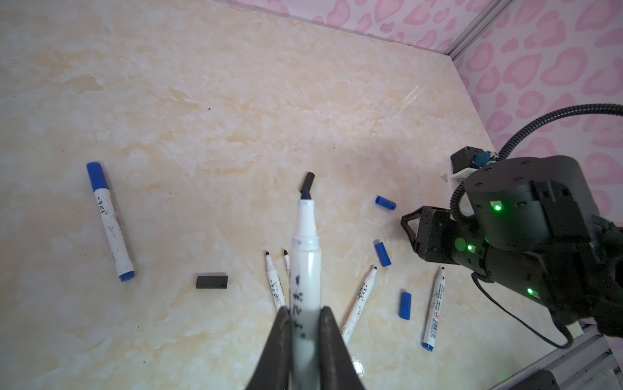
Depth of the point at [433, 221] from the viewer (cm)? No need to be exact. Its depth is about 28 cm.
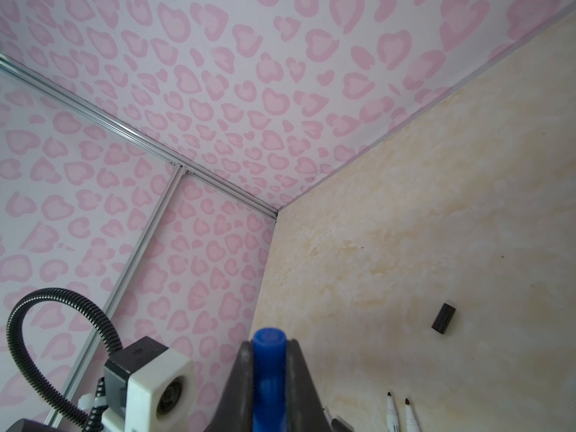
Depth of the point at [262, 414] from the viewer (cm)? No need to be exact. Its depth is about 8 cm.
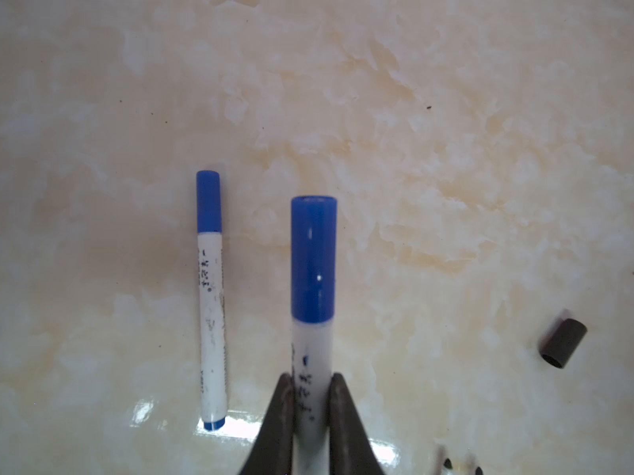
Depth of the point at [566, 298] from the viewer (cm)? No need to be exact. Its depth is about 21 cm.
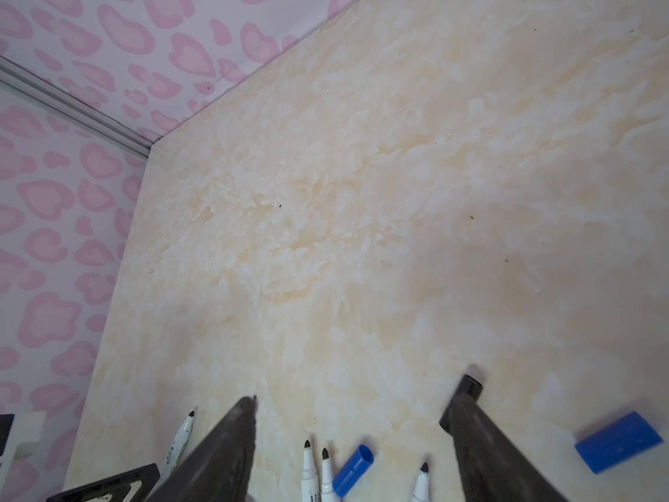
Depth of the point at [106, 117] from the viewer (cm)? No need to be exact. Its depth is about 63 cm.
